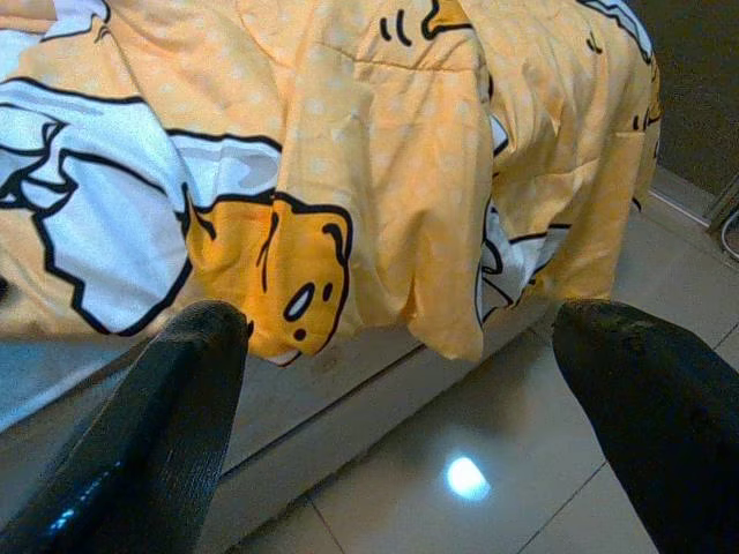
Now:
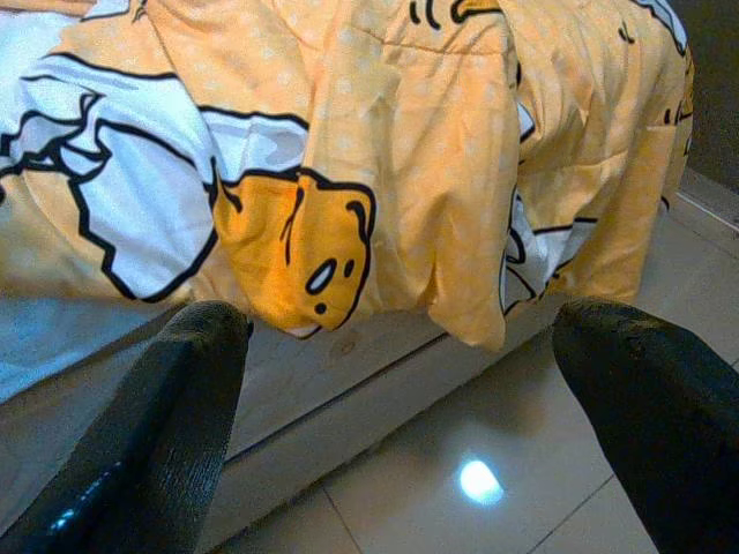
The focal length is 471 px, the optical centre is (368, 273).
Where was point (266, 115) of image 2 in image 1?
[238, 138]
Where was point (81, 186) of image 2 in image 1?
[45, 220]
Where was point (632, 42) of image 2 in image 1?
[599, 51]
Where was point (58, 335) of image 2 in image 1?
[27, 375]
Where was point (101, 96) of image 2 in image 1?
[64, 125]
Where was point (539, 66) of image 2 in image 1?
[511, 79]
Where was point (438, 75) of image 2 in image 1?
[411, 92]
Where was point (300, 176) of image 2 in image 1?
[275, 200]
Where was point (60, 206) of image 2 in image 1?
[24, 243]
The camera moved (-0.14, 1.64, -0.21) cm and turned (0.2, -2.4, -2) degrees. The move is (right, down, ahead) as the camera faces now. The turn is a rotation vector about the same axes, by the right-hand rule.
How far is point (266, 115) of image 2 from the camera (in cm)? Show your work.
In image 1: (238, 138)
Lens distortion: small
Without the rotation = (238, 138) rotated by (-0.2, 2.4, 2) degrees = (264, 137)
Shift in y = 137 - 115 = 22 px
Pixels from centre = 137 - 273 = -136 px
Depth = (focal length * move down - pixels from centre * move ahead) / shift = (471 * 1.64 - (-136) * (-0.21)) / 22 = (772.44 - 28.56) / 22 = 743.88 / 22 = 33.8 cm
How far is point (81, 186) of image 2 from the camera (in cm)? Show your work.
In image 1: (45, 220)
Lens distortion: small
Without the rotation = (45, 220) rotated by (-0.2, 2.4, 2) degrees = (75, 212)
Shift in y = 212 - 186 = 26 px
Pixels from centre = 212 - 273 = -61 px
Depth = (focal length * move down - pixels from centre * move ahead) / shift = (471 * 1.64 - (-61) * (-0.21)) / 26 = (772.44 - 12.81) / 26 = 759.63 / 26 = 29.2 cm
